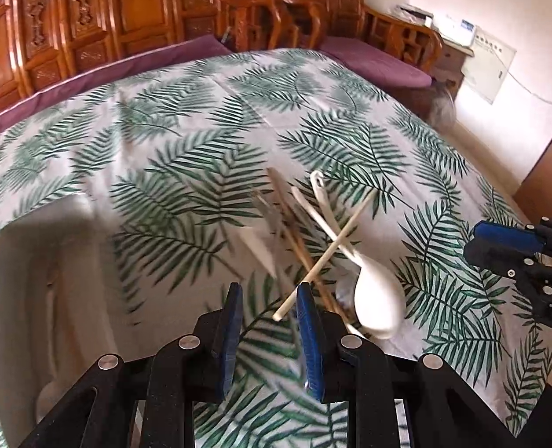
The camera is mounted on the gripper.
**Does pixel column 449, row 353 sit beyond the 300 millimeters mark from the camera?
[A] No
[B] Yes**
A

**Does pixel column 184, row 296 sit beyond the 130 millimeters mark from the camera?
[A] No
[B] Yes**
B

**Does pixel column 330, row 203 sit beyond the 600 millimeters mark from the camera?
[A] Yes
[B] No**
B

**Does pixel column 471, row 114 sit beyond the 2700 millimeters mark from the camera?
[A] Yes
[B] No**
B

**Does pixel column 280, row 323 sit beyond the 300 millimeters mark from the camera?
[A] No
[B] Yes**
A

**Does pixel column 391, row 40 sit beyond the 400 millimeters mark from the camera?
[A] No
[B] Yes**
B

